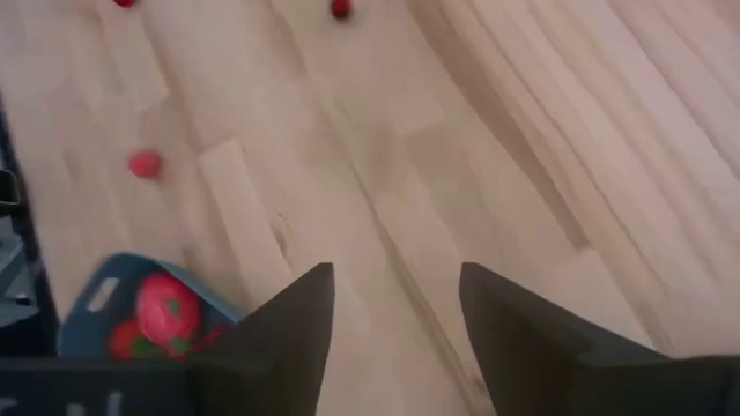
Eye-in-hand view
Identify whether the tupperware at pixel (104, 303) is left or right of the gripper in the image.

Should be left.

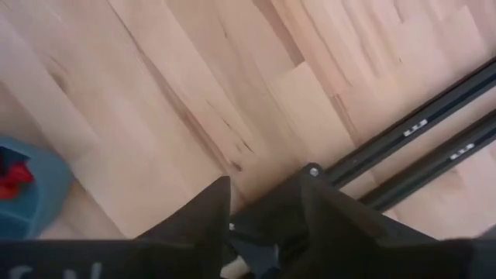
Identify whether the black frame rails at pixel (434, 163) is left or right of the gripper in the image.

Should be right.

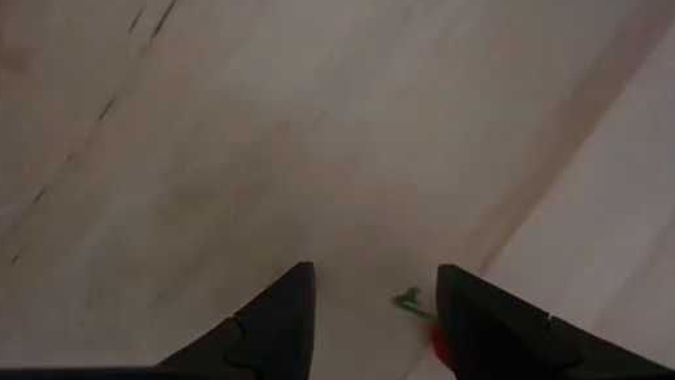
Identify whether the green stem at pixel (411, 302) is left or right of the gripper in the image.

Should be right.

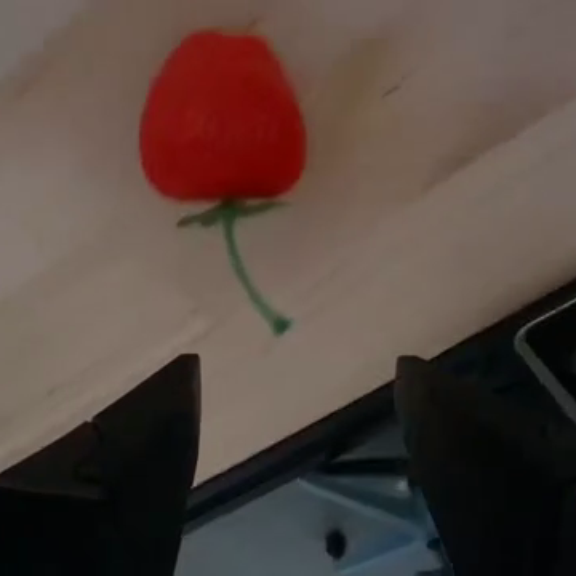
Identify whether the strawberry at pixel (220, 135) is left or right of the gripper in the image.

Should be left.

